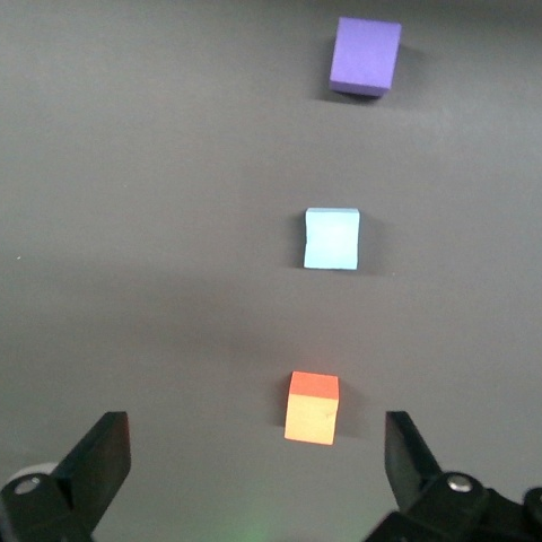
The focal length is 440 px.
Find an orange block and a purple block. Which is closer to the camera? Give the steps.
Orange block: at (313, 401), depth ~ 53.8 cm
Purple block: at (366, 44), depth ~ 44.4 cm
Comparison: 44.4 < 53.8
Answer: purple block
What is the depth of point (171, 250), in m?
0.568
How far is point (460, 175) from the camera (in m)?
0.512
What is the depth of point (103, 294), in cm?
59.2
